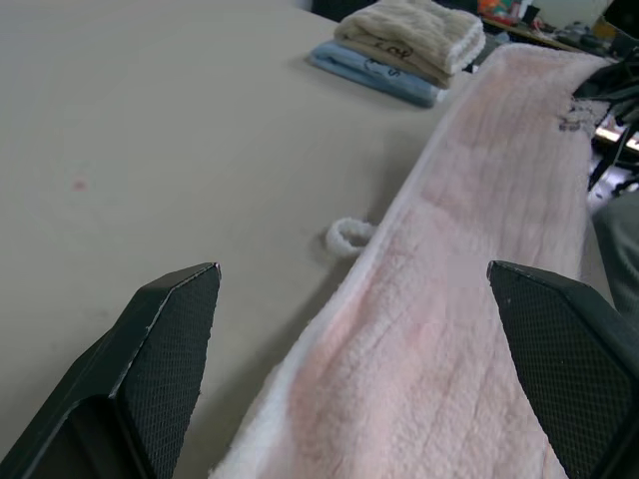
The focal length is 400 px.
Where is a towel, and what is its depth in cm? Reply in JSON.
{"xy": [331, 57], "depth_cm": 48.6}
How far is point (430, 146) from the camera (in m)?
0.298
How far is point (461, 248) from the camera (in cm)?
22.7
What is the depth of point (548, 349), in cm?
7.6
